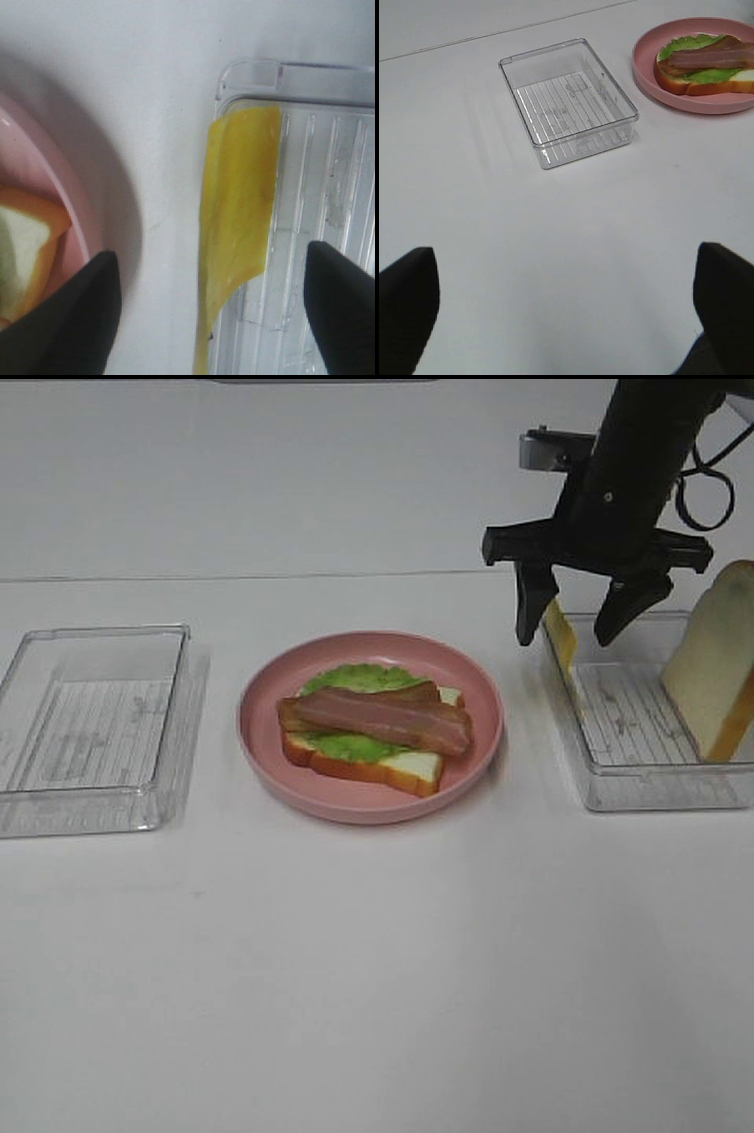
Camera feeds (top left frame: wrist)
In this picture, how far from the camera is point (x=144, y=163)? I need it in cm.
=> 24.9 centimetres
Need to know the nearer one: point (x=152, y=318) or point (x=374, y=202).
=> Point (x=374, y=202)
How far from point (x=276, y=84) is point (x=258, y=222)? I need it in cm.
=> 6.7 centimetres
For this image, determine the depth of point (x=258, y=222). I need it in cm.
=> 23.3 centimetres
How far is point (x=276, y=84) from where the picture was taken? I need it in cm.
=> 22.0 centimetres
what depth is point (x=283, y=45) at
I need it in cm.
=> 21.5 centimetres
